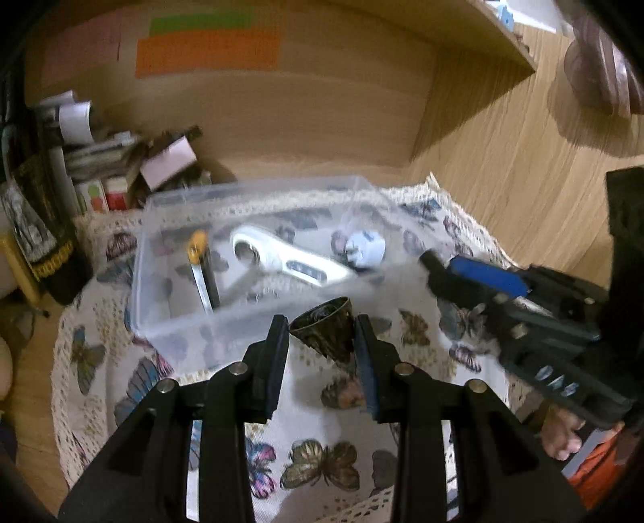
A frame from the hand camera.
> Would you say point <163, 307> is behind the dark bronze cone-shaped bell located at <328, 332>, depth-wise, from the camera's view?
Yes
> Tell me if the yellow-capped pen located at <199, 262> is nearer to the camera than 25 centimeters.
Yes
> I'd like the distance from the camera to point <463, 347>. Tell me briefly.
Around 21.7 centimeters.
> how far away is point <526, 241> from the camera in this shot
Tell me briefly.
Point <526, 241> sits about 29.2 centimeters away.
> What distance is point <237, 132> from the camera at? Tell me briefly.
Approximately 32.0 centimeters.
